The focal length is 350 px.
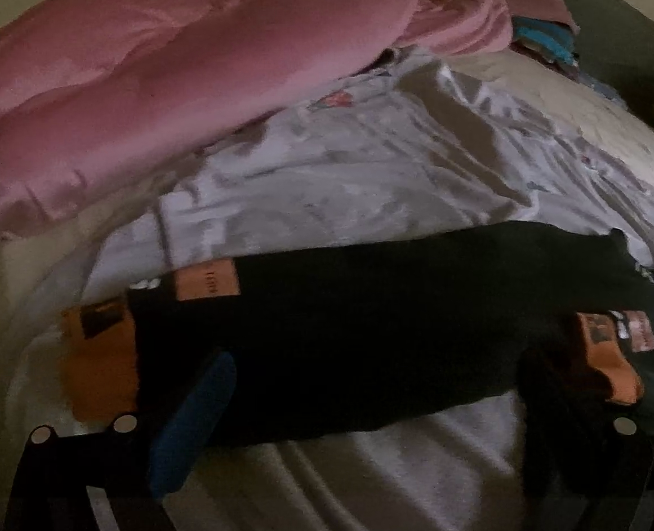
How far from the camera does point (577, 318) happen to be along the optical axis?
0.222 meters

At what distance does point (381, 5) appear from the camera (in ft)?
1.588

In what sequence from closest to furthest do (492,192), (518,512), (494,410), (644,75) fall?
(518,512) < (494,410) < (492,192) < (644,75)

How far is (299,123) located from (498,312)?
0.892 ft

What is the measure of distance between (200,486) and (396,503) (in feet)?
0.314

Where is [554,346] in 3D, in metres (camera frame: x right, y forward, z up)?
(0.158, 0.203, -0.059)

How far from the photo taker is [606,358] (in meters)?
0.203

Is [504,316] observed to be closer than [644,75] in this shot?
Yes

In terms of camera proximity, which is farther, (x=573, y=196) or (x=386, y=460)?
(x=573, y=196)

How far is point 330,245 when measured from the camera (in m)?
0.259

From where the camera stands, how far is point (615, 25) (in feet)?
3.307

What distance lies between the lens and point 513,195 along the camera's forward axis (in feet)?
1.016

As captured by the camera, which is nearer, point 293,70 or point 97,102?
point 97,102

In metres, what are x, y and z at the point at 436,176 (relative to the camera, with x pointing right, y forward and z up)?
(0.103, 0.313, 0.086)

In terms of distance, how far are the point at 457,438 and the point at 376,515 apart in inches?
2.60

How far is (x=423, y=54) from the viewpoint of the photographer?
516 mm

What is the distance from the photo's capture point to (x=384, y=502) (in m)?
0.137

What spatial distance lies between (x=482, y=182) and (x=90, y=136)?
1.220 ft

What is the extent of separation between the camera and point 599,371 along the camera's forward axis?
192mm

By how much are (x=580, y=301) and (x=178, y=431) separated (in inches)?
11.72

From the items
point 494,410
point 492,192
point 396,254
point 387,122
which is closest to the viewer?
point 494,410

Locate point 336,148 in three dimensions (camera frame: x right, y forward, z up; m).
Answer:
(0.007, 0.334, 0.116)

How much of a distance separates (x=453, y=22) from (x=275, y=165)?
76.9 cm
